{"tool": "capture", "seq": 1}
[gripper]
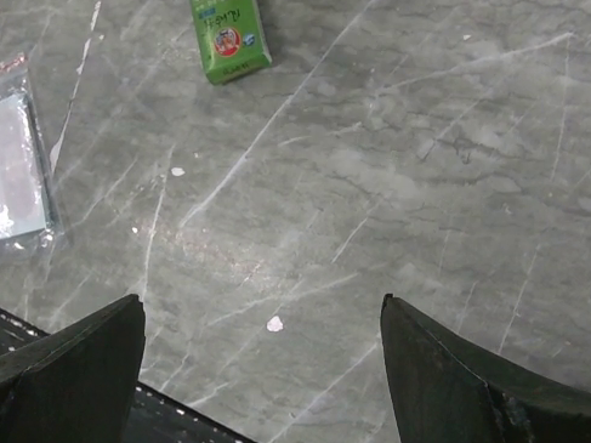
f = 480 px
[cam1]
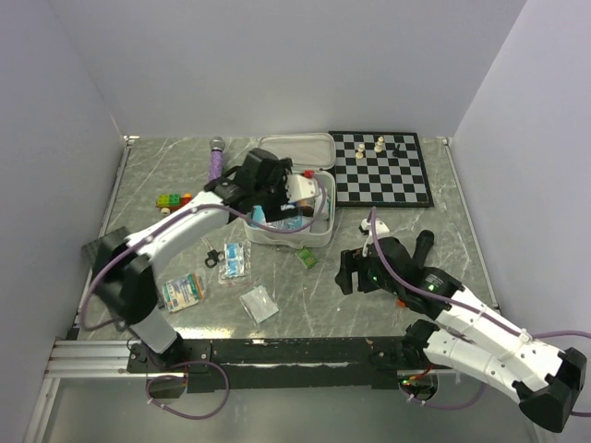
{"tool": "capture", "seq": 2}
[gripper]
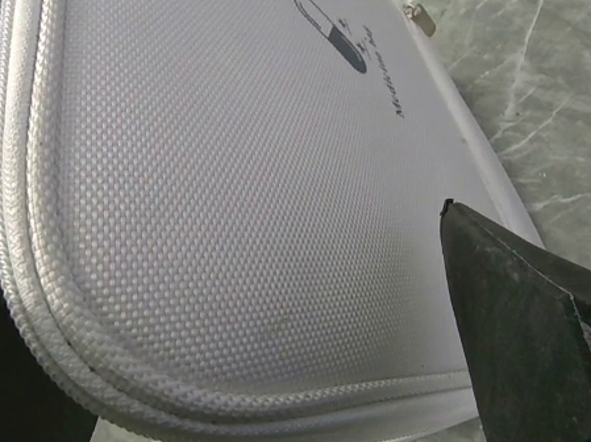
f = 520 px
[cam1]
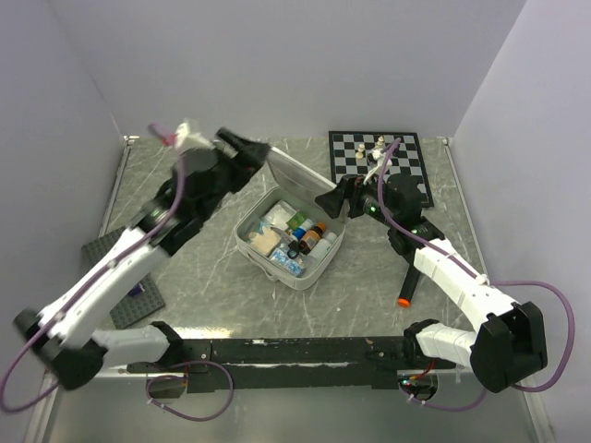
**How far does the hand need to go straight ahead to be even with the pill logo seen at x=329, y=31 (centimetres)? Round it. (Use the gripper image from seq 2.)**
9cm

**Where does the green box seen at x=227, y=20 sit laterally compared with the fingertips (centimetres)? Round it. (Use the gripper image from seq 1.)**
left: 2cm

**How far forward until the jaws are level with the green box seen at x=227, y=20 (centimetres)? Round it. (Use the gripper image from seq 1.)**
17cm

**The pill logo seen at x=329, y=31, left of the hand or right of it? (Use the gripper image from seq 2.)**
right

